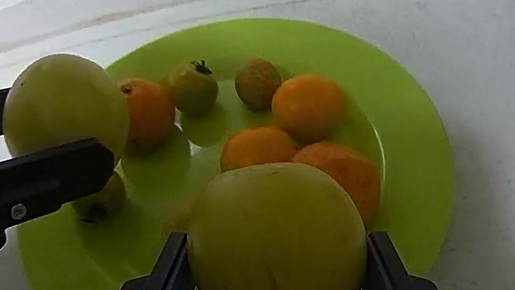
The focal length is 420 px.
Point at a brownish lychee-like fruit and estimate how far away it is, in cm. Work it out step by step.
Location: (255, 82)
Endpoints: (246, 105), (267, 61)
Apparent size = √((267 − 246)² + (105 − 61)²) = 49 px
Actual size ≈ 2.7 cm
Distance = focal length × actual size / apparent size = 420 × 2.7 / 49 = 23.1 cm
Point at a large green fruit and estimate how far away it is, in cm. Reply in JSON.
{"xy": [64, 100], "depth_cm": 12.7}
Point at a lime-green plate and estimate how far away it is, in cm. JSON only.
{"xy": [416, 136], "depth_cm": 19.6}
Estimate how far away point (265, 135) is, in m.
0.187
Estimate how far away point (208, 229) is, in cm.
10.0
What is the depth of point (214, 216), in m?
0.101
